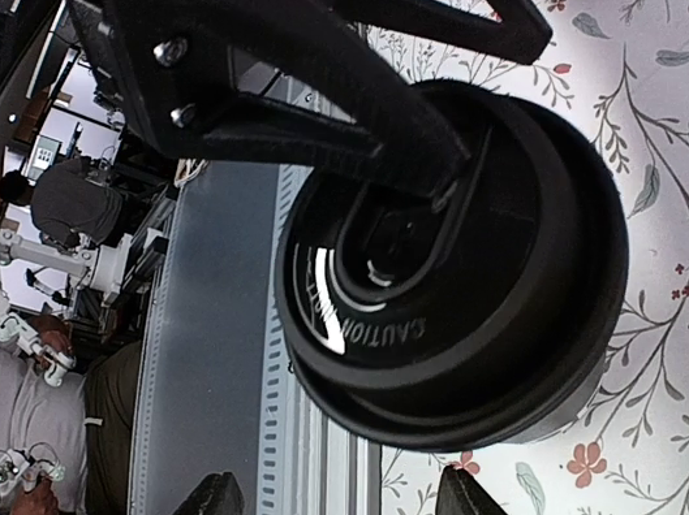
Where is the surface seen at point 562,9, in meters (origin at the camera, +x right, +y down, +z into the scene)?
(0.133, -0.151, 0.220)

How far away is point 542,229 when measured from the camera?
0.072m

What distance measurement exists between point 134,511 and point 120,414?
32.7cm

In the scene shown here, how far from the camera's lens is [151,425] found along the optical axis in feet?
1.850

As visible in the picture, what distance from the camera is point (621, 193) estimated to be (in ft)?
0.565

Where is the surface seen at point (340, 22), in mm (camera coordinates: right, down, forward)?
(0, -43, 73)

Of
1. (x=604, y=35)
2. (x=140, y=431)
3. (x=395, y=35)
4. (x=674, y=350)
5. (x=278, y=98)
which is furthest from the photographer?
(x=140, y=431)

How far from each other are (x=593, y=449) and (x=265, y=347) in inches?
10.99

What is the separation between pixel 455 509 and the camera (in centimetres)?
8.3

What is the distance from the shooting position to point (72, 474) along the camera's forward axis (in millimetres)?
788

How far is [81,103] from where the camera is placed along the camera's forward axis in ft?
9.466

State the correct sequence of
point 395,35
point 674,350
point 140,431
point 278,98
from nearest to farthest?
point 674,350, point 395,35, point 278,98, point 140,431

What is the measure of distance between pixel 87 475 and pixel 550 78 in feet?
3.549

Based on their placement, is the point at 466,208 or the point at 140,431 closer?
the point at 466,208

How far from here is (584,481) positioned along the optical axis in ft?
0.483

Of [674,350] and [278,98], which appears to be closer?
[674,350]

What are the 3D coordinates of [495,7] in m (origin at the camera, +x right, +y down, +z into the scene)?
(0.044, -0.072, 0.109)

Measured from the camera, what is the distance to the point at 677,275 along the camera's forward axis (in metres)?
0.143

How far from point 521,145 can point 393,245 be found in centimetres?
3.5

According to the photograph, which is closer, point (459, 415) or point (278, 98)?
point (459, 415)

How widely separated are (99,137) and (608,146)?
3.477m

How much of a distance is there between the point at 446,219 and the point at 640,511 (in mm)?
145

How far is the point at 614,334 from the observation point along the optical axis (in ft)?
0.521
